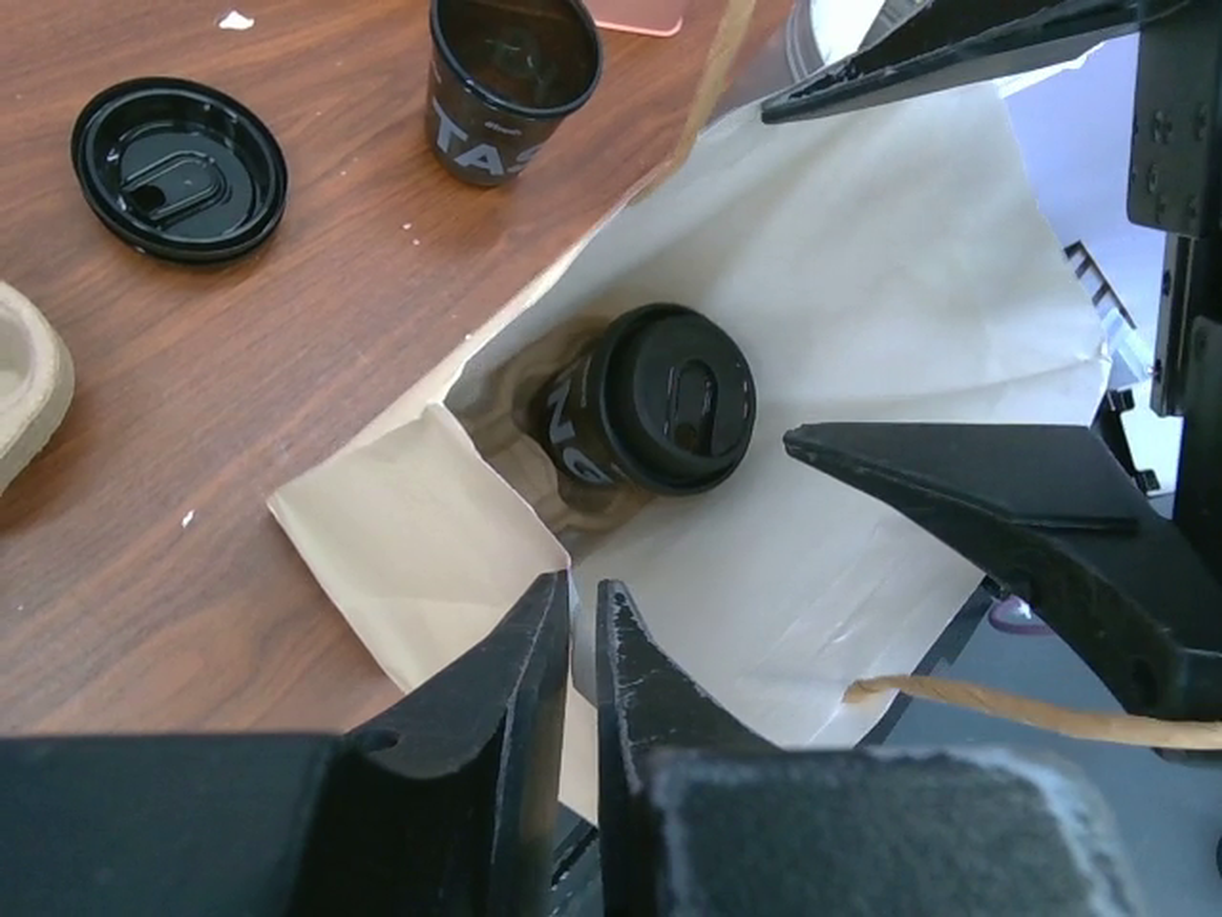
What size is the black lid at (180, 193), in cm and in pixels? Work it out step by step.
Actual size ≈ 8.9 cm
Opposite edges: (180, 81), (180, 260)
Apparent size = 260 - 81 = 179 px
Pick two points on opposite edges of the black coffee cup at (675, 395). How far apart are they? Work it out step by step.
Actual size ≈ 10.0 cm
Opposite edges: (581, 481), (734, 342)
Apparent size = √((734 - 581)² + (481 - 342)²) = 207 px
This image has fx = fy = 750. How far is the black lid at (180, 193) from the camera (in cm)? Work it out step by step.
Distance from the camera = focal length · actual size / apparent size = 750 · 8.9 / 179 = 37.3 cm
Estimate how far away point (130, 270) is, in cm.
36.6
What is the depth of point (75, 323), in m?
0.352
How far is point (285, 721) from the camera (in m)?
0.356
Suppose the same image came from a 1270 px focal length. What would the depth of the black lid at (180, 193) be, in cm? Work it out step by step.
Distance from the camera = focal length · actual size / apparent size = 1270 · 8.9 / 179 = 63.1 cm
